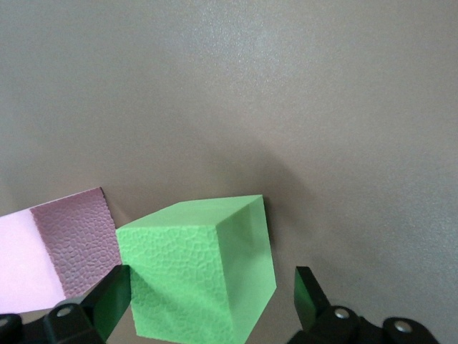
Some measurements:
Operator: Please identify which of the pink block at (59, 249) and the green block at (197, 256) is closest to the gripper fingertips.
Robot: green block
